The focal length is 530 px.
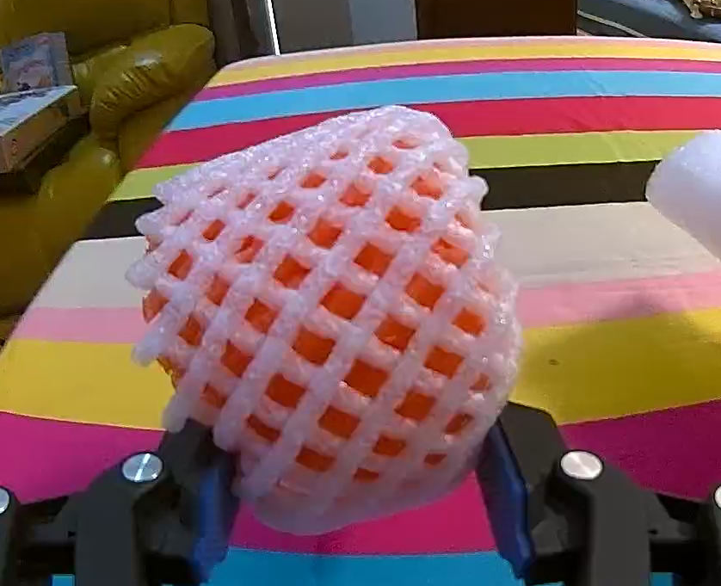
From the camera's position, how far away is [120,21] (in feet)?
4.394

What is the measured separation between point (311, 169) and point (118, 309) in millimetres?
205

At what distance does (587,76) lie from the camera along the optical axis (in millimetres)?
433

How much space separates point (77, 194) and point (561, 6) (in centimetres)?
99.1

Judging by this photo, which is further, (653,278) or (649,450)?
(653,278)

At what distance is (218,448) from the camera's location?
9.5cm

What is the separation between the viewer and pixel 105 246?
31.0 cm

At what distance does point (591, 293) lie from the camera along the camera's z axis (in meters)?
0.227

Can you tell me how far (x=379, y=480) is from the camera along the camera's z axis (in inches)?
3.82

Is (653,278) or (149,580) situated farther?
(653,278)

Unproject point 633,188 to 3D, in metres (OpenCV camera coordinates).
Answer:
(0.165, -0.060, 0.285)

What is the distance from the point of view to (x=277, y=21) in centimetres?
161.9

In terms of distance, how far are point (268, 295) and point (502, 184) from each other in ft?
0.803

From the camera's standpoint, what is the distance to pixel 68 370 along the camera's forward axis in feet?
0.761

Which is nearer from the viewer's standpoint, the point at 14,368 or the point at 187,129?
the point at 14,368

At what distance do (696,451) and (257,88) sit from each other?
48.8cm

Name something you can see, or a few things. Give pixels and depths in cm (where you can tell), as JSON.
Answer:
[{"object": "pink foam net", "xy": [323, 307]}, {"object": "striped tabletop", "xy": [665, 359], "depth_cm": 19.2}]

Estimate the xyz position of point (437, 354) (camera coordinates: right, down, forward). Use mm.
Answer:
(13, 11, 92)
